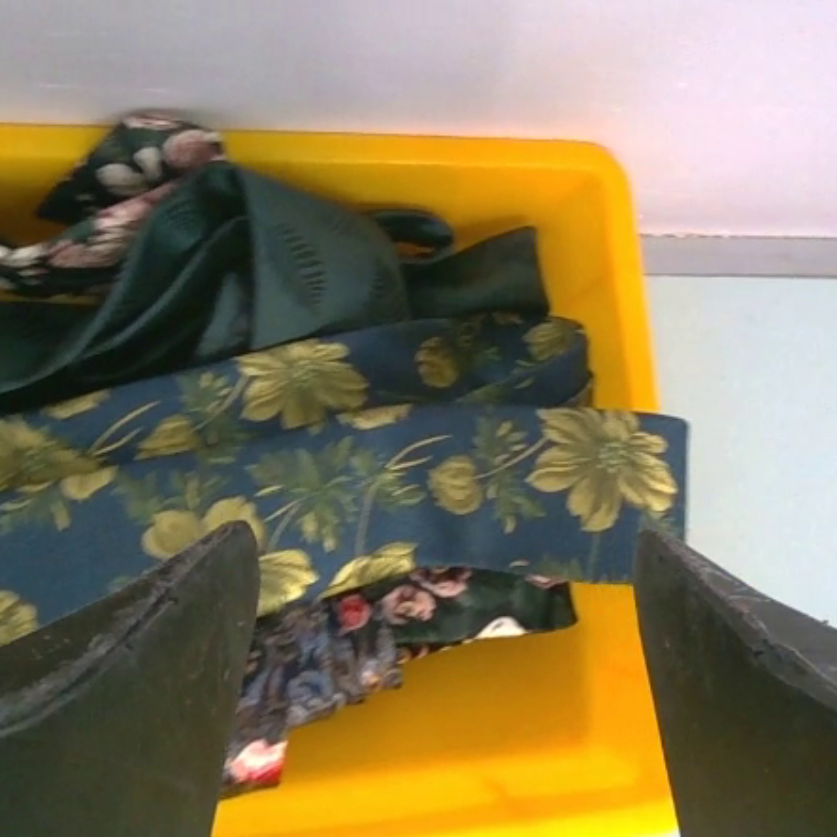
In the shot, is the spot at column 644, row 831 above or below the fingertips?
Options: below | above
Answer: below
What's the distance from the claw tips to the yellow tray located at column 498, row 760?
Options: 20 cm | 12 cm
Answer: 20 cm
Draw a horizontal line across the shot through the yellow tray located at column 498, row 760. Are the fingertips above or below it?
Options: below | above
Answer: above
